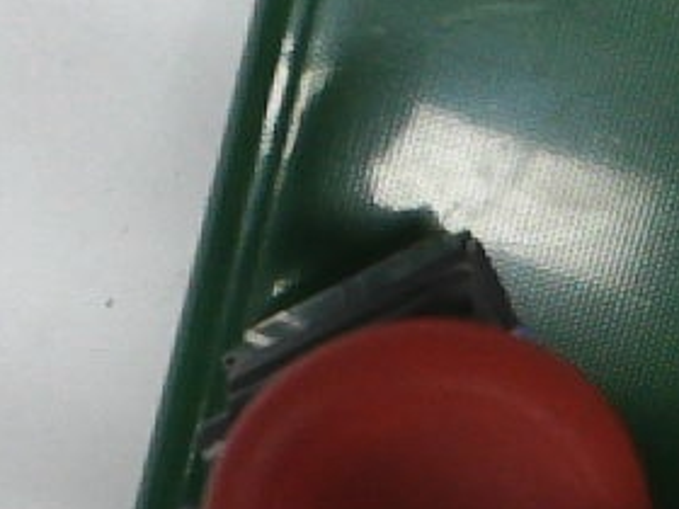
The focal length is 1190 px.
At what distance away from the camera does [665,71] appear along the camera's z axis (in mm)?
180

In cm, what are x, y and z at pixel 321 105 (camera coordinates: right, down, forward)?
(-0.3, -2.2, 18.0)

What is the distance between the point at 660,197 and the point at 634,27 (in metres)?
0.026

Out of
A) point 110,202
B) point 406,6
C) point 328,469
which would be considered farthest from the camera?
point 110,202

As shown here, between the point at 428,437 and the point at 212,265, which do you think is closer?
the point at 428,437

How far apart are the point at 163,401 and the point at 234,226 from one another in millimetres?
31

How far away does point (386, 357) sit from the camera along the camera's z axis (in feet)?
0.358

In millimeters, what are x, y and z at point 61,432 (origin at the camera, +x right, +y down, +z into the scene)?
(-59, 38, 255)

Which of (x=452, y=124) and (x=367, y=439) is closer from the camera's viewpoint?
(x=367, y=439)

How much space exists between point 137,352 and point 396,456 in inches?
6.17

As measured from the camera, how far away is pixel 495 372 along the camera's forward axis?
0.354 ft

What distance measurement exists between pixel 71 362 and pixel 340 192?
0.097 metres

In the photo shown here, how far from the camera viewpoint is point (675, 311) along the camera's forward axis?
18.4 cm

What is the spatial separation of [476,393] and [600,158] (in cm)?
8.5

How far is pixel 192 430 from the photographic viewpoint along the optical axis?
0.188 metres

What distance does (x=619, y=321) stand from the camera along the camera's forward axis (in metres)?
0.184

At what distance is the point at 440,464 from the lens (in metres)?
0.104

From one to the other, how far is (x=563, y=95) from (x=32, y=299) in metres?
0.126

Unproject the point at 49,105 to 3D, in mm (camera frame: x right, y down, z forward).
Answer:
(-59, -30, 249)

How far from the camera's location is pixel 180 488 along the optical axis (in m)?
0.189

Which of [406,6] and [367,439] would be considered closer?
[367,439]

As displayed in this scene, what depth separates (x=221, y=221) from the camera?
186mm

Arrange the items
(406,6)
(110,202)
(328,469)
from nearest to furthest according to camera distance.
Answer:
(328,469), (406,6), (110,202)
